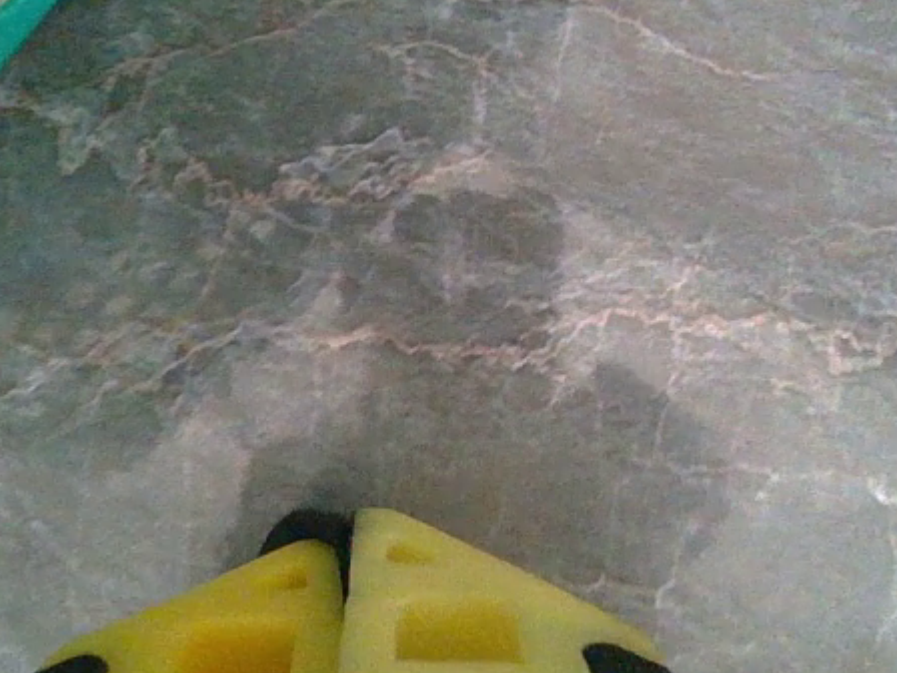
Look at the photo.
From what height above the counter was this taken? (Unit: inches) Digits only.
4.0
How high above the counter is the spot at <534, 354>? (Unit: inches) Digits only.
0.0
